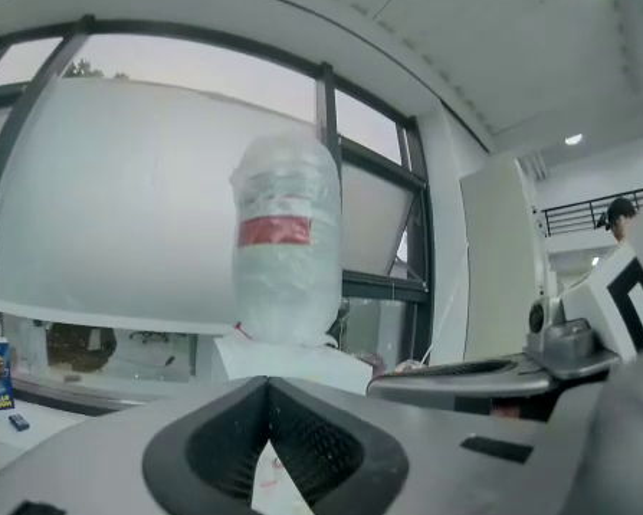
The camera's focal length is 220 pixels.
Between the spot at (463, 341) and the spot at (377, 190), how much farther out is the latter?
0.27 m
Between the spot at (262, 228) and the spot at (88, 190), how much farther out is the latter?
0.16 m
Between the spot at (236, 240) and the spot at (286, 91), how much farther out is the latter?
0.76 m
